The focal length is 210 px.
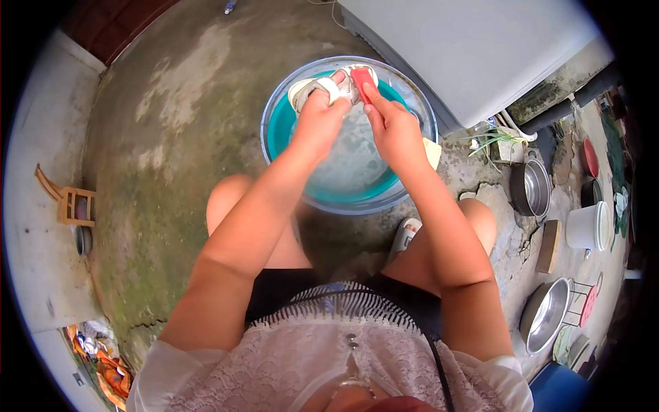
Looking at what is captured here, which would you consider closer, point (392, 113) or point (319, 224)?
point (392, 113)

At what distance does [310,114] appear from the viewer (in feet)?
0.91

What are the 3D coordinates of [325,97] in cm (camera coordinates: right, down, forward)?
(-0.1, -15.7, 28.5)

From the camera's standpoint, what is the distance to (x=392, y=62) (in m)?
0.72

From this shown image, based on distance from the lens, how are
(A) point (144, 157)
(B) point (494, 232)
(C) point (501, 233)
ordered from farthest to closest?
(A) point (144, 157) → (C) point (501, 233) → (B) point (494, 232)

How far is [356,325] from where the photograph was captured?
236 millimetres

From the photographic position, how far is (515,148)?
2.374ft

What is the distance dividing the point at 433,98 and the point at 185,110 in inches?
47.93

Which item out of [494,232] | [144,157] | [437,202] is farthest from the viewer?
[144,157]

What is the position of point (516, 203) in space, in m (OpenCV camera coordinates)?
(0.988, -0.002, 0.758)

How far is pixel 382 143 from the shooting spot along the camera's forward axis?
28.9 centimetres

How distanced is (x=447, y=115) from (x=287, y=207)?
681 millimetres

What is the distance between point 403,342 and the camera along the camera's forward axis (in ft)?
0.65

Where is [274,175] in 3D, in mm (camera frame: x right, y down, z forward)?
(-71, -39, 286)

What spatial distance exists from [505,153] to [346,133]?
83.2cm

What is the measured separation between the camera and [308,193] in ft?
1.78

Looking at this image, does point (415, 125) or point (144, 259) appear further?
point (144, 259)

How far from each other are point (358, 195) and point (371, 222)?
0.921 feet

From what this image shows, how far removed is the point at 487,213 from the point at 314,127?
1.136 feet

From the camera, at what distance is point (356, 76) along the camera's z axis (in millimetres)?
299

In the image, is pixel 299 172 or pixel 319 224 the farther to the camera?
pixel 319 224

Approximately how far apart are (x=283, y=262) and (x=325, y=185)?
0.23m

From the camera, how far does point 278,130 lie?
47.5 centimetres
